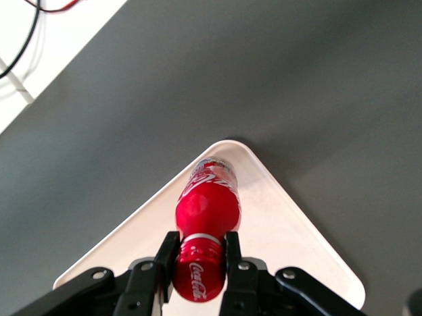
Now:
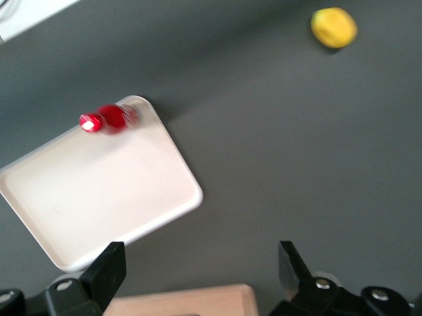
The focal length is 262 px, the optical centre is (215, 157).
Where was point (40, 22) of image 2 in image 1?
[72, 60]
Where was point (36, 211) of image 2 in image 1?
out of view
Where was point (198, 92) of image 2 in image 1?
[334, 111]
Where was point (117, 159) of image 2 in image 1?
hidden
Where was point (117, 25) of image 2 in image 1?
[178, 32]
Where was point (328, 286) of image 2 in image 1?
on the gripper
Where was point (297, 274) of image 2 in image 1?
on the gripper
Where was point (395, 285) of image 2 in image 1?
out of view
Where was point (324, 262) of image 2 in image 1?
out of view
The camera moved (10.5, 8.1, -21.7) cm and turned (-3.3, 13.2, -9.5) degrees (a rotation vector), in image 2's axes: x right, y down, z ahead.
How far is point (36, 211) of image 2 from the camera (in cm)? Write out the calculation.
Match in image 1: out of view, so can't triangulate
Depth by eye ≈ 55.2 cm
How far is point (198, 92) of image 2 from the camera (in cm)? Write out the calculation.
Match in image 1: (334, 111)
Lens distortion: small
Corrected for the turn = (334, 111) rotated by (3.3, -13.2, 9.5) degrees = (275, 114)
Parallax in x = 275 - 198 = 77 px
Pixels from centre = 275 - 215 = 60 px
Depth = (focal length × move right - pixels from centre × move ahead) / parallax = (262 × 10.5 - 60 × (-21.7)) / 77 = (2751 - (-1302)) / 77 = 4053 / 77 = 52.6 cm
